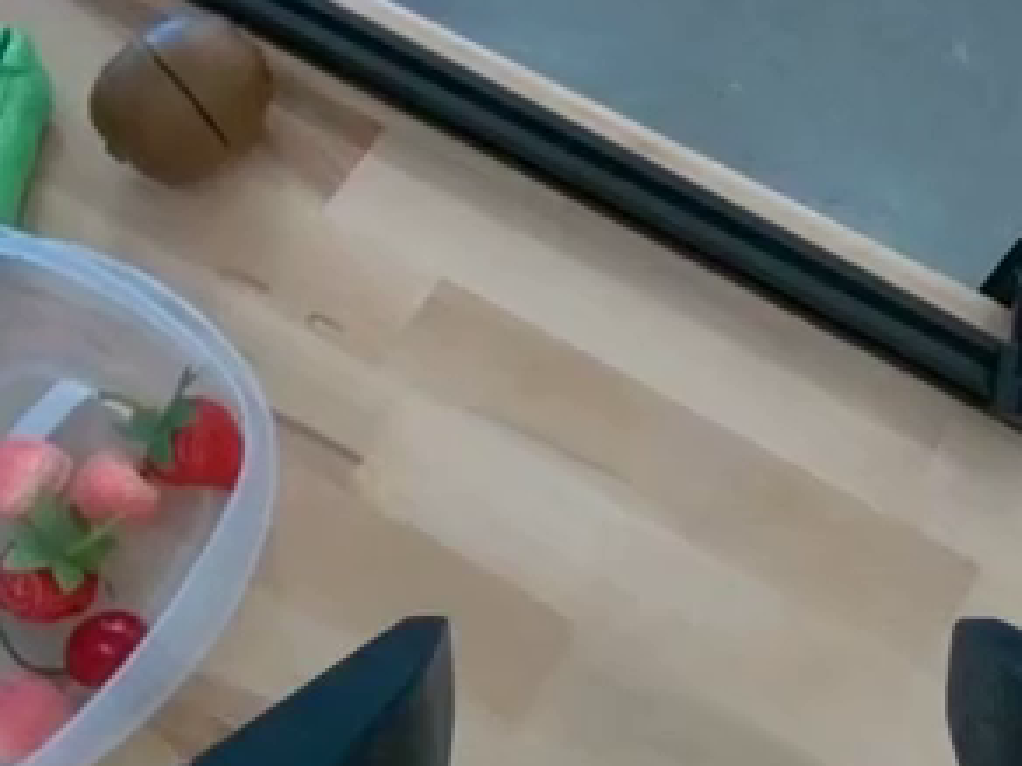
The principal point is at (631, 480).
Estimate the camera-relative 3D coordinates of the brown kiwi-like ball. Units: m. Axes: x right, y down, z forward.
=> (-0.156, -0.137, 0.400)
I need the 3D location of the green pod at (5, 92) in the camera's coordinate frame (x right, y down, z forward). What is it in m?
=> (-0.229, -0.142, 0.417)
